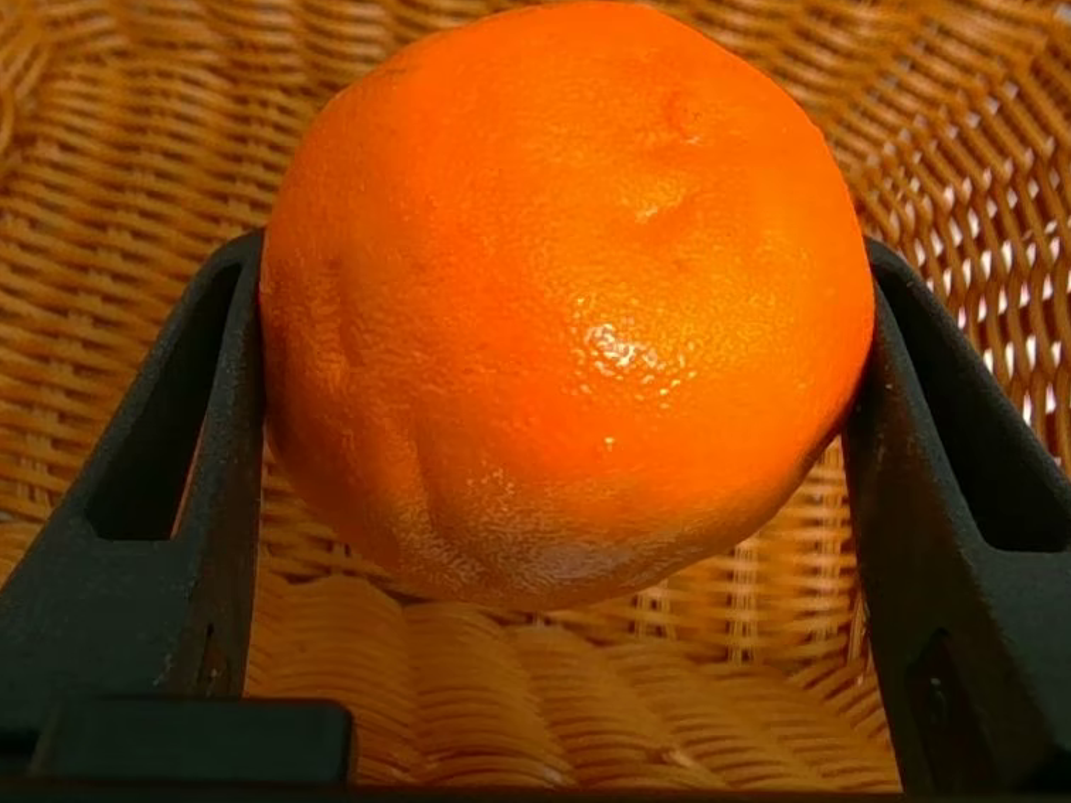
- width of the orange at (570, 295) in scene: 2.6 in.
